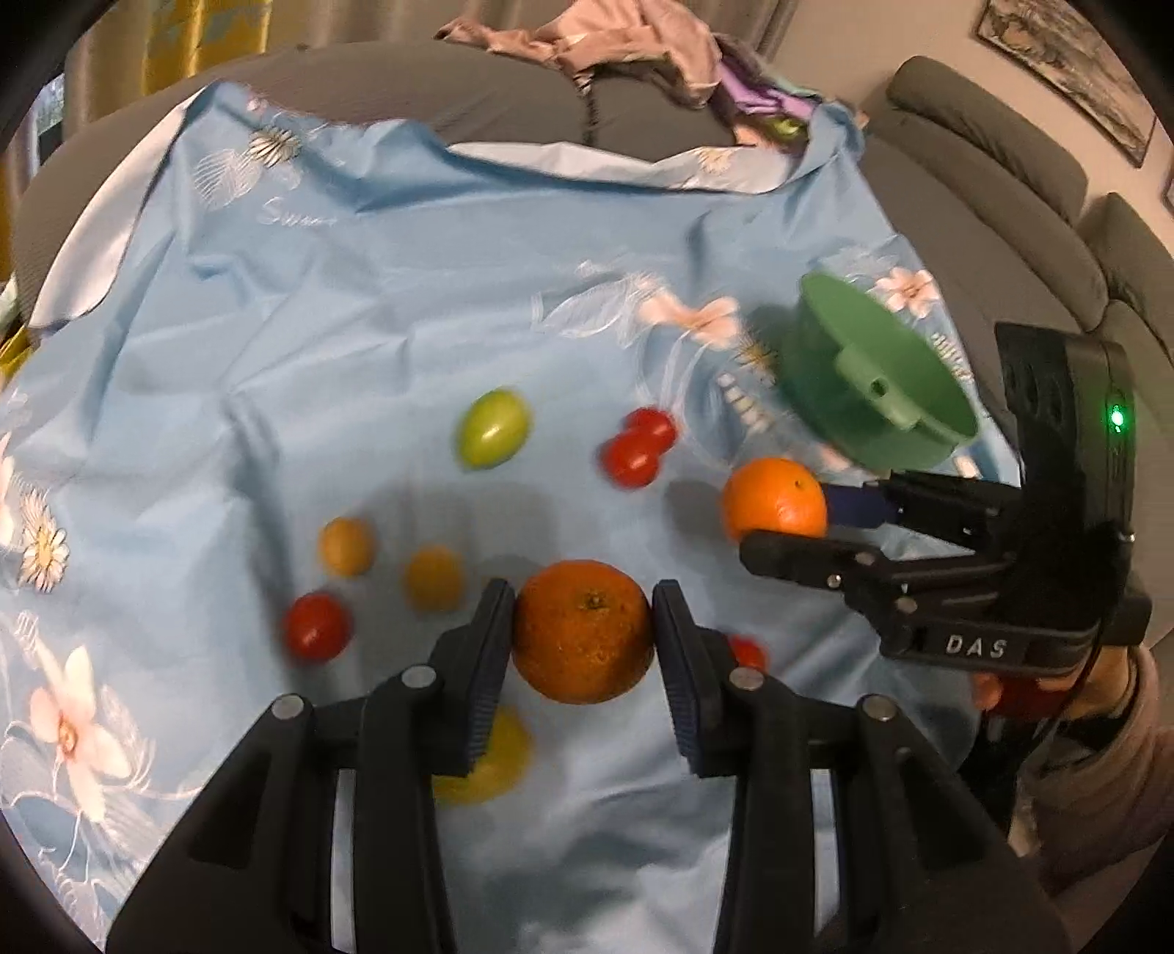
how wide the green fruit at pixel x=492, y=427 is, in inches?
about 1.7in

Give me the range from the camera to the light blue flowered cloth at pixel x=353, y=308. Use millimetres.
about 234mm

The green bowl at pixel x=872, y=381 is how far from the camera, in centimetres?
about 24.2cm

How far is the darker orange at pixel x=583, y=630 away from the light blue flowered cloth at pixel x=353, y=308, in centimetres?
about 23.9cm

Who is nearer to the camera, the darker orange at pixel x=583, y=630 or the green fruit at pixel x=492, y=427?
the darker orange

